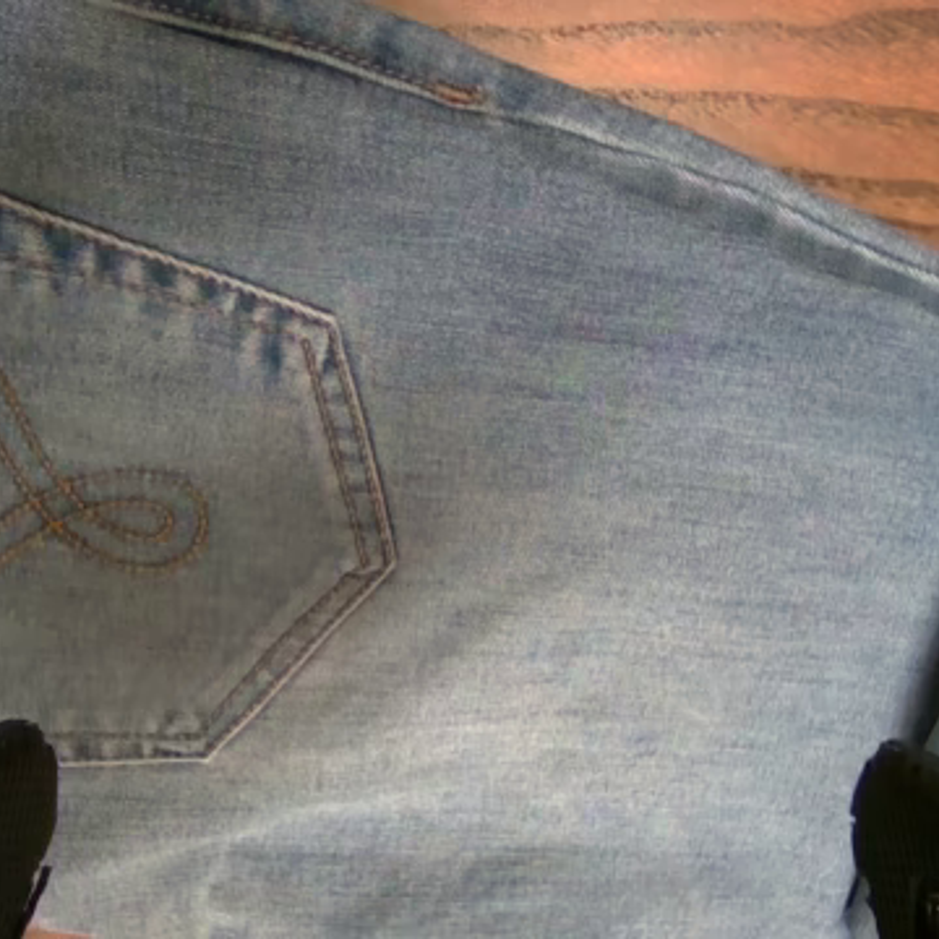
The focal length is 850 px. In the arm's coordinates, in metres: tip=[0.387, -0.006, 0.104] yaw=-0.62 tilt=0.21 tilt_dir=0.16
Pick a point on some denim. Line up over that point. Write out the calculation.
Denim: pixel (283, 413)
Spot straight below the gripper: (387, 472)
Offset right in the picture ≈ -0.023 m
Offset up in the picture ≈ 0.015 m
Picture right, in the arm's axes = (cos(yaw), sin(yaw)) = (cos(-0.62), sin(-0.62)) = (0.814, -0.581)
Picture up, in the arm's axes = (-sin(yaw), cos(yaw)) = (0.581, 0.814)
Move = offset right * picture right + offset up * picture up = -0.023 * (0.814, -0.581) + 0.015 * (0.581, 0.814) = (-0.010, 0.026) m
Goal = tip + move = (0.387, -0.006) + (-0.010, 0.026) = (0.377, 0.020) m
Distance to move = sqrt((-0.010)^2 + 0.026^2) = 0.028 m
Lined up before the move (within 0.02 m)? 0.028 >= 0.02, so no
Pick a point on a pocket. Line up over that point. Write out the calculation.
Pocket: pixel (9, 494)
Spot straight below the gripper: (387, 472)
Offset right in the picture ≈ -0.085 m
Offset up in the picture ≈ -0.003 m
Picture right, in the arm's axes = (cos(yaw), sin(yaw)) = (cos(-0.62), sin(-0.62)) = (0.814, -0.581)
Picture up, in the arm's axes = (-sin(yaw), cos(yaw)) = (0.581, 0.814)
Move = offset right * picture right + offset up * picture up = -0.085 * (0.814, -0.581) + (-0.003) * (0.581, 0.814) = (-0.071, 0.047) m
Goal = tip + move = (0.387, -0.006) + (-0.071, 0.047) = (0.316, 0.041) m
Distance to move = sqrt((-0.071)^2 + 0.047^2) = 0.085 m
Lined up before the move (within 0.02 m)? 0.085 >= 0.02, so no
